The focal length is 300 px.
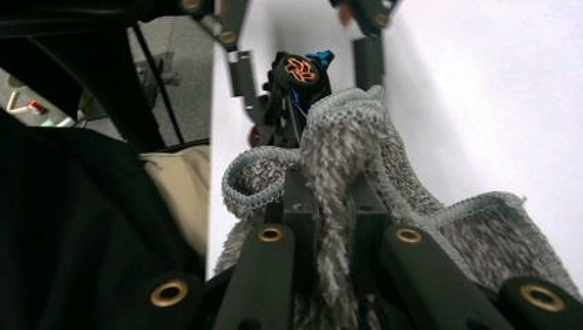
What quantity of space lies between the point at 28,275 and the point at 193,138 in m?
0.946

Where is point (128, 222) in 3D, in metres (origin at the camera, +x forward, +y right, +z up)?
(0.263, -0.144, -0.051)

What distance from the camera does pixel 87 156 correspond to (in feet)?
0.991

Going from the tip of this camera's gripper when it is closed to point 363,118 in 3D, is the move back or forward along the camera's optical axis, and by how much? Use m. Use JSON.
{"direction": "back", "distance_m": 0.023}

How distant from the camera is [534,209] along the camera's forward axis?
0.540 ft

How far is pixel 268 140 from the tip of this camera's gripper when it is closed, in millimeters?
44

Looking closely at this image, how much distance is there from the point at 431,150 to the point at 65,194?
290mm

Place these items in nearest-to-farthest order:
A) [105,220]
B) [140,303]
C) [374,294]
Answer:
[140,303]
[374,294]
[105,220]

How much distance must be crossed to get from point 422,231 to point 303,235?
0.028 meters

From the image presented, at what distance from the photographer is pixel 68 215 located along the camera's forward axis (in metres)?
0.242

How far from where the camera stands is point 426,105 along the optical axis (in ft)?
0.693

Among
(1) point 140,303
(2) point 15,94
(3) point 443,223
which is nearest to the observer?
(1) point 140,303

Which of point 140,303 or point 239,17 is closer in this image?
point 140,303

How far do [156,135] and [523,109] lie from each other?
0.486 m

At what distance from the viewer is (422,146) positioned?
0.195m

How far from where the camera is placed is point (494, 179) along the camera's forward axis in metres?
0.177

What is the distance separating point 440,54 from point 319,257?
22.2cm

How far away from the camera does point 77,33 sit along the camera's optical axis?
31.9cm

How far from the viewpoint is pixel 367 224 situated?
0.073 meters

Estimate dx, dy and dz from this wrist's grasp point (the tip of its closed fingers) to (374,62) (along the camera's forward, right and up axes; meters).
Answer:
(0.050, 0.037, 0.062)

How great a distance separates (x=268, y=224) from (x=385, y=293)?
31 millimetres

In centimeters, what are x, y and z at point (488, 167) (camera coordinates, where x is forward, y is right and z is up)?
(18.1, 12.0, -0.1)

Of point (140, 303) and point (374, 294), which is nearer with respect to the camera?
point (140, 303)

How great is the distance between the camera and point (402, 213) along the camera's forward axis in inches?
3.75

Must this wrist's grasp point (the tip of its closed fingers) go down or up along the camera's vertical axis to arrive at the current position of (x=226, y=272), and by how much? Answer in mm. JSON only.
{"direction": "down", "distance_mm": 18}

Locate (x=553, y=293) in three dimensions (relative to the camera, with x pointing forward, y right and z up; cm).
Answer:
(5.3, 4.7, -2.3)
